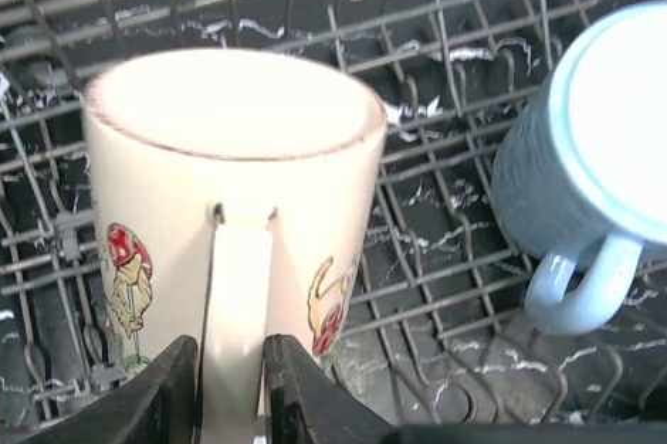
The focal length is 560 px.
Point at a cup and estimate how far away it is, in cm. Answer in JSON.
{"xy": [224, 223], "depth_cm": 15.1}
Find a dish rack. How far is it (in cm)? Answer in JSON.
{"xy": [454, 24], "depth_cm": 33.2}
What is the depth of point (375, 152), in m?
0.17
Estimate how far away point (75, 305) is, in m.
0.30
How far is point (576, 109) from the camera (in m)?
0.21
